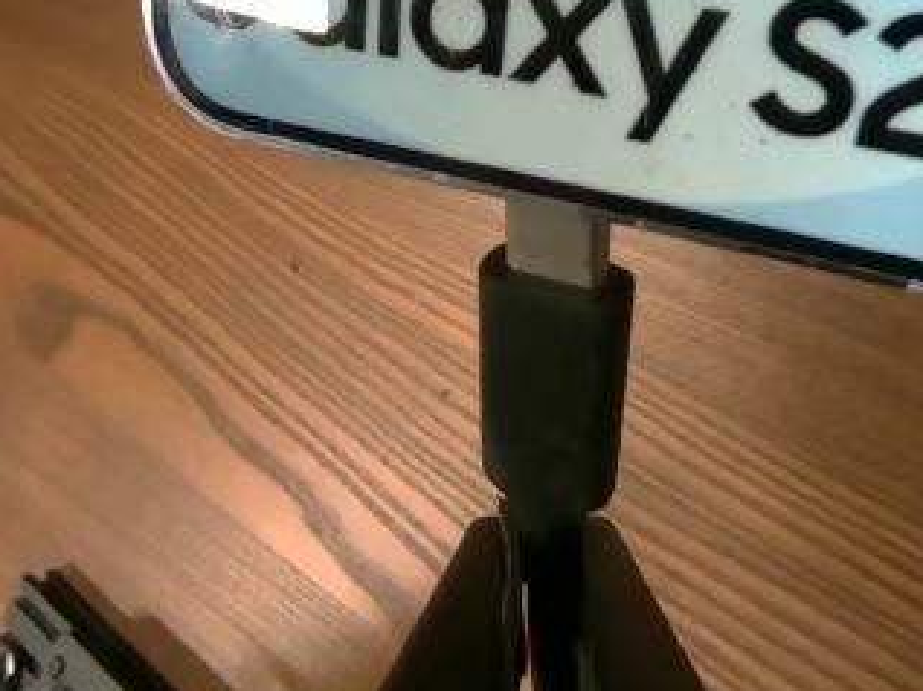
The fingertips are 24.9 cm off the table.
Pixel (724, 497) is 0.0 cm above the table.
